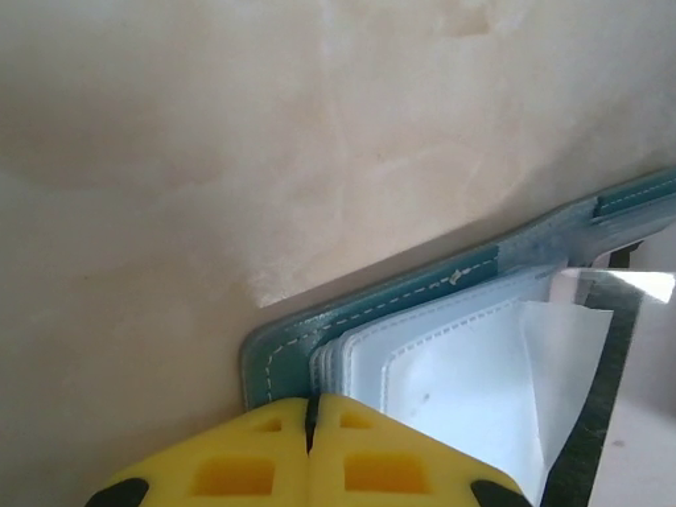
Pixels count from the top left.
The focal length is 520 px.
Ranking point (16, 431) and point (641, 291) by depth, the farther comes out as point (641, 291).
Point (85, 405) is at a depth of 71 mm.
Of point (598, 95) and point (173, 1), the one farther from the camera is point (598, 95).
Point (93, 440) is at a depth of 74 mm.
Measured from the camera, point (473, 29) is 93 mm away.
